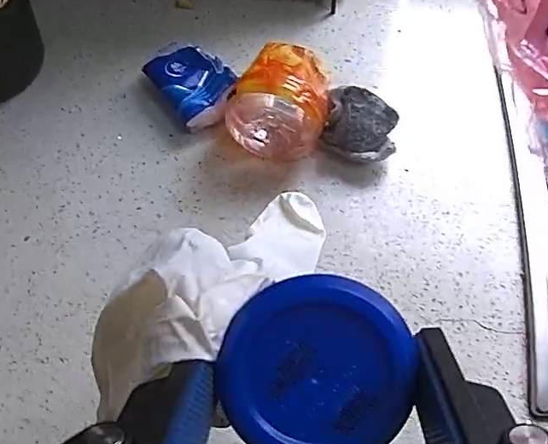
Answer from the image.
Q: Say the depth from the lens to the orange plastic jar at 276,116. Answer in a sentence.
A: In camera coordinates, the orange plastic jar at 276,116 has a depth of 30.0 centimeters.
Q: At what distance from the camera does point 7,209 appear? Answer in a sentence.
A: Point 7,209 appears at a camera distance of 32.3 centimeters.
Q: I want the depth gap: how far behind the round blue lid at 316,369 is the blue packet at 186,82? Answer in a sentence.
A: The blue packet at 186,82 is more remote from the camera than the round blue lid at 316,369 by 25.4 centimeters.
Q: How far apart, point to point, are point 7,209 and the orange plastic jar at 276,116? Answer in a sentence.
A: The distance of point 7,209 from the orange plastic jar at 276,116 is about 19.3 centimeters.
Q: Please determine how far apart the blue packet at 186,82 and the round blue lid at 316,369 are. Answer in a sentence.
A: A string stretched from the blue packet at 186,82 to the round blue lid at 316,369 would measure 29.1 centimeters.
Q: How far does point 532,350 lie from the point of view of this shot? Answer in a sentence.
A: Point 532,350 sits 27.9 centimeters from the camera.
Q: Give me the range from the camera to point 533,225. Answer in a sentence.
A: In camera coordinates, point 533,225 has a depth of 32.0 centimeters.
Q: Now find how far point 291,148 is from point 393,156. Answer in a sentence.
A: The distance of point 393,156 from point 291,148 is about 7.7 centimeters.
